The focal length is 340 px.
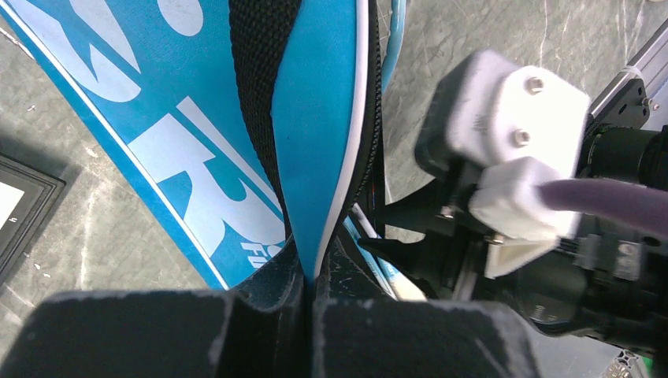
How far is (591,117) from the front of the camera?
16.50 inches

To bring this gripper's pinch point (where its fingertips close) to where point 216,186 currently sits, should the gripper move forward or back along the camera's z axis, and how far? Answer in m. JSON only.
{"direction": "forward", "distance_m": 0.094}

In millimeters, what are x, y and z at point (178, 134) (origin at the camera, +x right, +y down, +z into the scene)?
(-105, -38, 229)

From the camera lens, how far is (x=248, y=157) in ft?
0.80

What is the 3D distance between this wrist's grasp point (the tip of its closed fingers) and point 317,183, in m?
0.06

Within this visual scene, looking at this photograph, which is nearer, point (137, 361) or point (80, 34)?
point (137, 361)

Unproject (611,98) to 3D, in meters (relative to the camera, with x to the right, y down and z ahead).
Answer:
(0.352, -0.118, 0.425)

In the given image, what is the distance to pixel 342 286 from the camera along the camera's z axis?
82mm

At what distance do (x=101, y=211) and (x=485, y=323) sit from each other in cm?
26.9

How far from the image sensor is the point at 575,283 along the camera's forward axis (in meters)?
0.15

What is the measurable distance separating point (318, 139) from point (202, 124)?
0.17 meters

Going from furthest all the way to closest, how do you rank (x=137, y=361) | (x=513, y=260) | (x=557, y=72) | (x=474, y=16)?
1. (x=557, y=72)
2. (x=474, y=16)
3. (x=513, y=260)
4. (x=137, y=361)

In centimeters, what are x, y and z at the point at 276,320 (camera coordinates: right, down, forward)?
(-0.7, 1.7, 4.4)

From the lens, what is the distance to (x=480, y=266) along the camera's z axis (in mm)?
159

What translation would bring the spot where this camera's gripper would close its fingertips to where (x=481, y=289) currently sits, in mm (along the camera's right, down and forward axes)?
(79, 31, 16)

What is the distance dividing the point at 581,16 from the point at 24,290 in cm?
56.6

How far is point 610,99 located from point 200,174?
49.1 centimetres

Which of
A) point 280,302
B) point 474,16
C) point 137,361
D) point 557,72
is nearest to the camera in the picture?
point 137,361

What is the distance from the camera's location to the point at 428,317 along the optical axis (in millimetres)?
33

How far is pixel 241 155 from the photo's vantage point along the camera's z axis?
243 millimetres

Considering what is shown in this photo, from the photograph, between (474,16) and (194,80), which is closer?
(194,80)

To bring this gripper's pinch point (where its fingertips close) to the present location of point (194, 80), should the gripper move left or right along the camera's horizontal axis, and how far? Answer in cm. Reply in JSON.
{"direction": "left", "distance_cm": 8.5}

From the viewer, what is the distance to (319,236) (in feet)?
0.30

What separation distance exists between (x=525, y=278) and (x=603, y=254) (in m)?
0.03

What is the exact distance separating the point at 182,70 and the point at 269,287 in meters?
0.19

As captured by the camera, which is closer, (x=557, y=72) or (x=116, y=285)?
(x=116, y=285)

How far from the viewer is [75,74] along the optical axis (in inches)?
8.14
